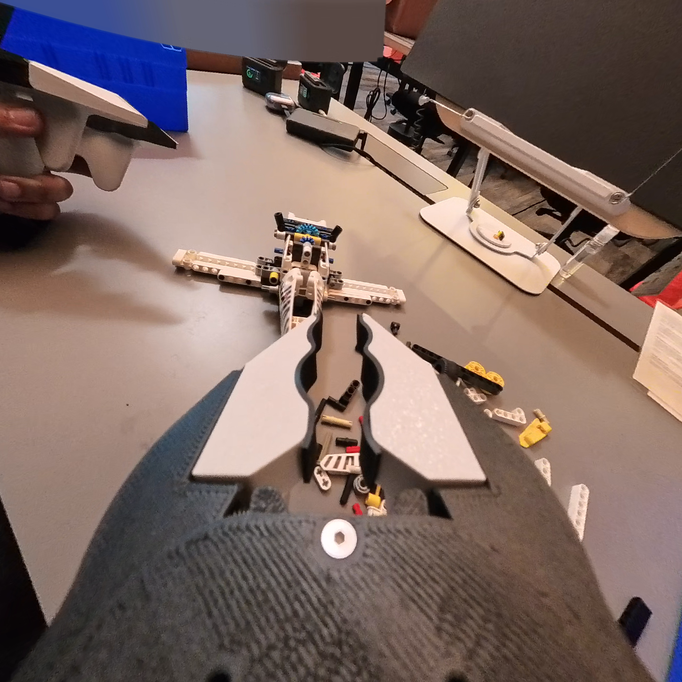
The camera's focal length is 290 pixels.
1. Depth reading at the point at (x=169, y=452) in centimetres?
6.8 centimetres
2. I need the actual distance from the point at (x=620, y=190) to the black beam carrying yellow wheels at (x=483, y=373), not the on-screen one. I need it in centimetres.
23.5 centimetres
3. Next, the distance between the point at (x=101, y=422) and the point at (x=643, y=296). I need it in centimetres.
230.0 centimetres
